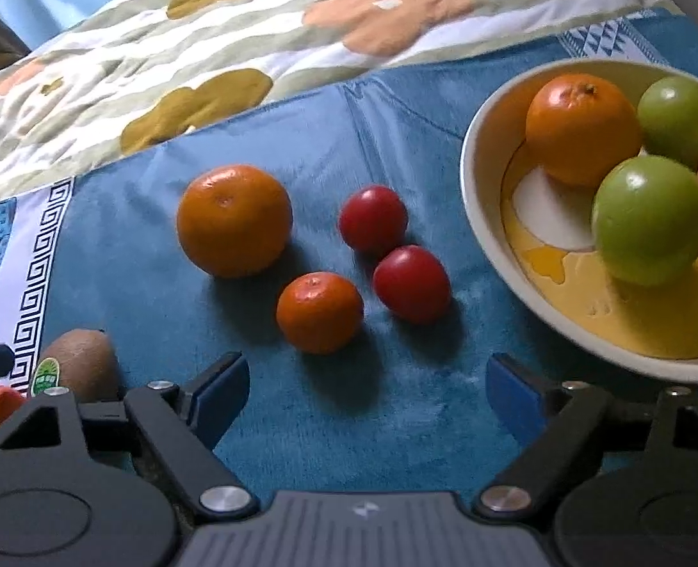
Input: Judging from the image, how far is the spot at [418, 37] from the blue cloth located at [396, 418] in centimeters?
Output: 64.1
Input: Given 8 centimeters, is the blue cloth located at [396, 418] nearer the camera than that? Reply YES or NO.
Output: NO
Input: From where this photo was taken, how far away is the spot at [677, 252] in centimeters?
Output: 15.7
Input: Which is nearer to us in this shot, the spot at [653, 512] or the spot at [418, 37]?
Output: spot at [653, 512]
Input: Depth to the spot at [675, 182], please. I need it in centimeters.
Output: 15.6
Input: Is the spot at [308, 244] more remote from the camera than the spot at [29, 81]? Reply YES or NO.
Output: NO
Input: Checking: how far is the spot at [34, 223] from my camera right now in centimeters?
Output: 30.9
